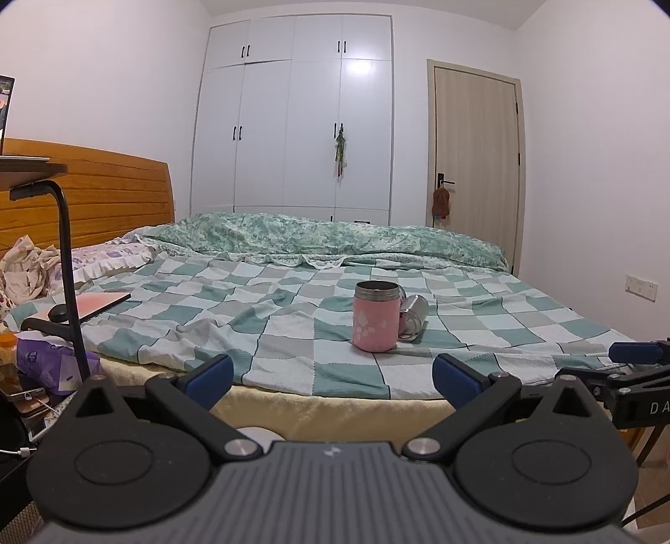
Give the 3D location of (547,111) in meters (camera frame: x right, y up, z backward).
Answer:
(1.699, 1.356, -1.814)

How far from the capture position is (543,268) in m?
2.090

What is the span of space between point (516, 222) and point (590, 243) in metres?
0.911

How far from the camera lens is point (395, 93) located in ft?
7.251

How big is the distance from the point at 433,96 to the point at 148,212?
2354mm

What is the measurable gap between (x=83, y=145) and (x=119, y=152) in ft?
0.911

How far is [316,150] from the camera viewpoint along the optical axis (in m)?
2.354

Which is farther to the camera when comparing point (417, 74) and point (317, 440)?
point (417, 74)

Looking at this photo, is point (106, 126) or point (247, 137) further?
point (247, 137)

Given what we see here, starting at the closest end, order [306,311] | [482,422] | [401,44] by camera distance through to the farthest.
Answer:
[482,422], [306,311], [401,44]

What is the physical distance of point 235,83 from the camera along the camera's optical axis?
2.248 metres

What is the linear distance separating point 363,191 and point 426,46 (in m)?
1.487

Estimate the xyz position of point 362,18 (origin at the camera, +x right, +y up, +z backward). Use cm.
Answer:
(23.8, 231.7, -205.0)

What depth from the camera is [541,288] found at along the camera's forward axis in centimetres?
212.1

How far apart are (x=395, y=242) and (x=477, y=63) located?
2186mm

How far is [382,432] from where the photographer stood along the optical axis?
14.21 inches

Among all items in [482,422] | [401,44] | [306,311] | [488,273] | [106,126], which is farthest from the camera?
[401,44]

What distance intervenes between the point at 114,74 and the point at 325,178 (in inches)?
70.03

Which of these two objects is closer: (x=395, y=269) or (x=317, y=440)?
(x=317, y=440)

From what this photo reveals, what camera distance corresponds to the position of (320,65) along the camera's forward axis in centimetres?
218.5

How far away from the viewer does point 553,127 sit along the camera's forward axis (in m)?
1.779

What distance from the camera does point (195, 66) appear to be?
82.33 inches

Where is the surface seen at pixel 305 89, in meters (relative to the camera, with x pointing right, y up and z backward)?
(-0.249, 1.576, -2.241)
